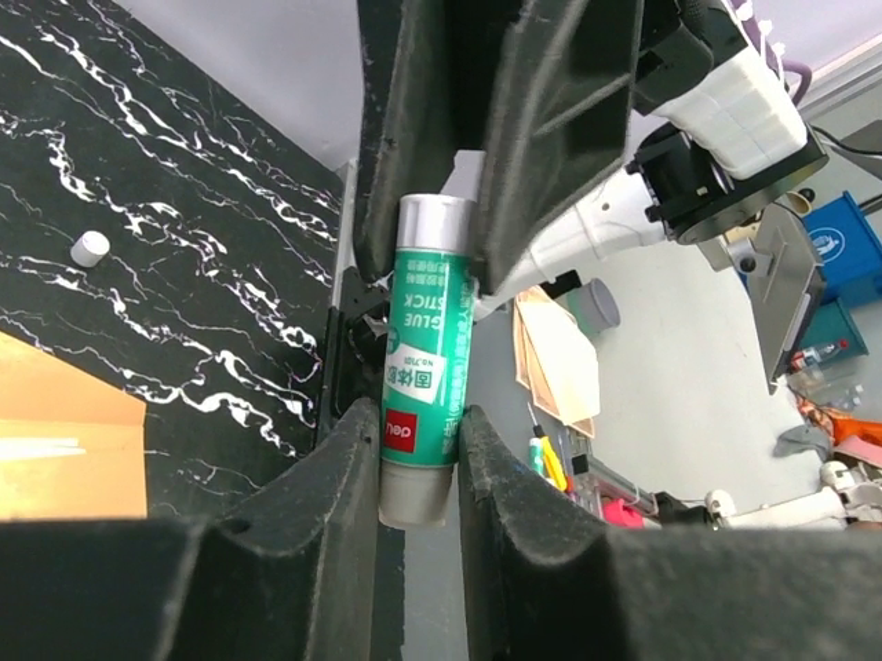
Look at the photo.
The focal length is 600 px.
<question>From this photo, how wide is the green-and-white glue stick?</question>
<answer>Roughly 1.8 centimetres.</answer>
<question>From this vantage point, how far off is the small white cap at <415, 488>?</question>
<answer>Roughly 13.2 centimetres.</answer>
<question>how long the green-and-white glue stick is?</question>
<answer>Roughly 7.3 centimetres.</answer>
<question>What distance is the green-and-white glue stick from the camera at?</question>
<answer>Roughly 12.9 centimetres.</answer>
